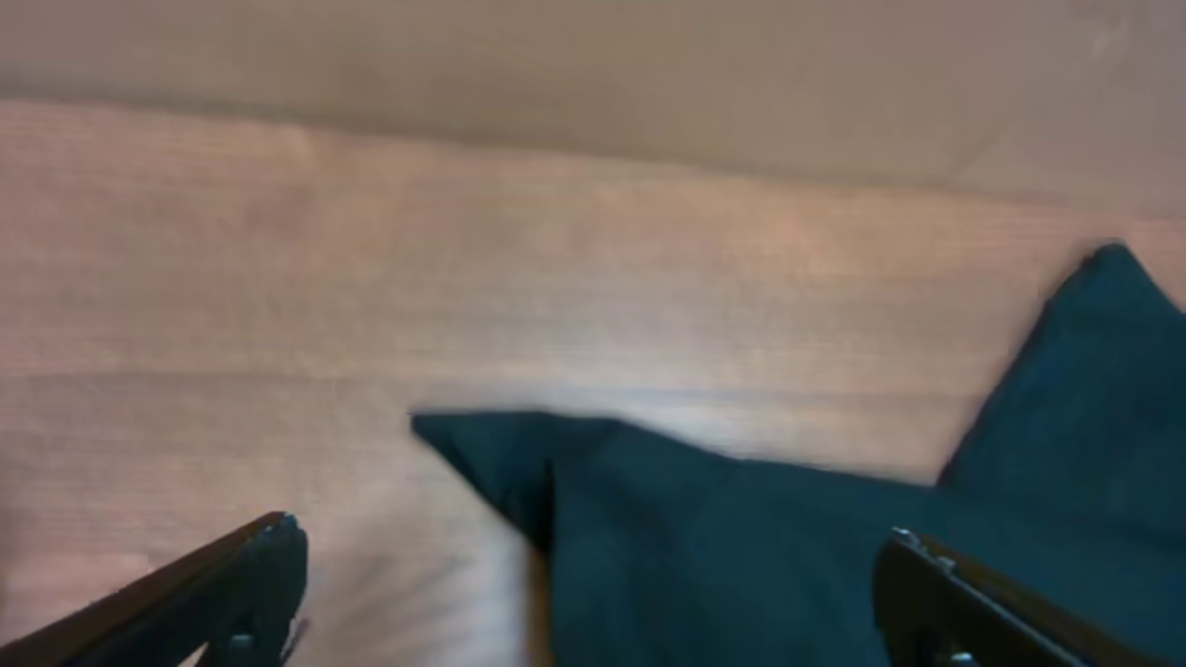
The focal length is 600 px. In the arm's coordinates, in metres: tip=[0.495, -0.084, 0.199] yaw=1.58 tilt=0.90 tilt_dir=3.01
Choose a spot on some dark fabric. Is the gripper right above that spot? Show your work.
Dark fabric: at (710, 547)
Going straight down, the gripper lands at: (512, 589)
Offset right in the picture ≈ 0.098 m
Offset up in the picture ≈ 0.021 m
Picture right, in the arm's axes = (cos(yaw), sin(yaw)) = (cos(1.58), sin(1.58)) = (-0.009, 1.000)
Picture up, in the arm's axes = (-sin(yaw), cos(yaw)) = (-1.000, -0.009)
Move = offset right × picture right + offset up × picture up = 0.098 × (-0.009, 1.000) + 0.021 × (-1.000, -0.009) = (-0.022, 0.098) m
New position = tip + move = (0.495, -0.084) + (-0.022, 0.098) = (0.473, 0.014) m
Distance to move = √((-0.022)² + 0.098²) = 0.100 m
Lined up (within 0.02 m)? 0.100 ≥ 0.02, so no
